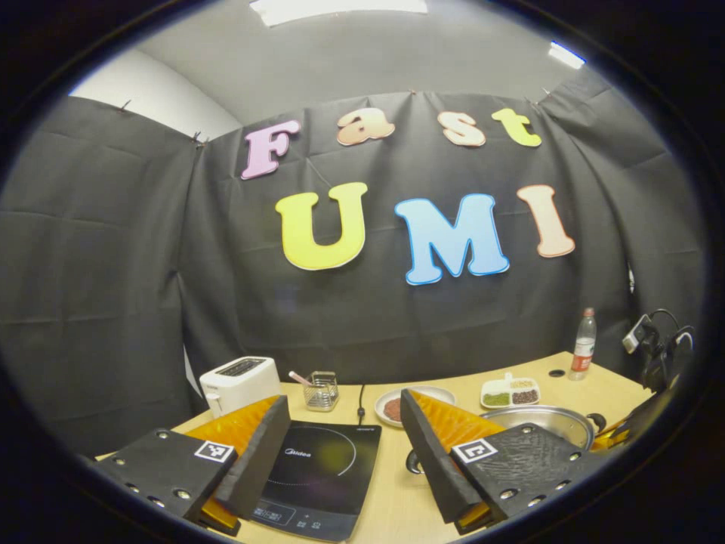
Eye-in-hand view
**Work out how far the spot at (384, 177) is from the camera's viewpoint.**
0.841 meters from the camera.

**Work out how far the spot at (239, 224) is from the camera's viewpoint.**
0.882 meters from the camera.

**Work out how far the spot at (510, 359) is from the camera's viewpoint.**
0.694 meters from the camera.

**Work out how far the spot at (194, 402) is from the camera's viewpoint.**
0.705 meters from the camera.

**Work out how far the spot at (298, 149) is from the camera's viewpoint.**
0.909 meters from the camera.

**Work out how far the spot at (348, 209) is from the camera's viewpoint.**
0.832 meters from the camera.

